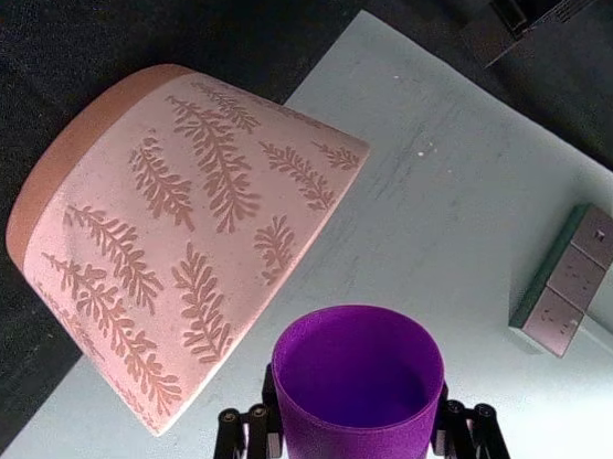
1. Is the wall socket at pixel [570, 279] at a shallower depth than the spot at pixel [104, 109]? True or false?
False
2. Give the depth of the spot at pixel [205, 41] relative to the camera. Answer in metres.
0.170m
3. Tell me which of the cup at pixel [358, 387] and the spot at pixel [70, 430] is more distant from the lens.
The spot at pixel [70, 430]
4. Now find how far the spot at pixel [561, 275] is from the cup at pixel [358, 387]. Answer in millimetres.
707mm
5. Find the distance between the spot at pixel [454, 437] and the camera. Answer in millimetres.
133mm
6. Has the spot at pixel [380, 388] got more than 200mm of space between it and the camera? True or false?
False
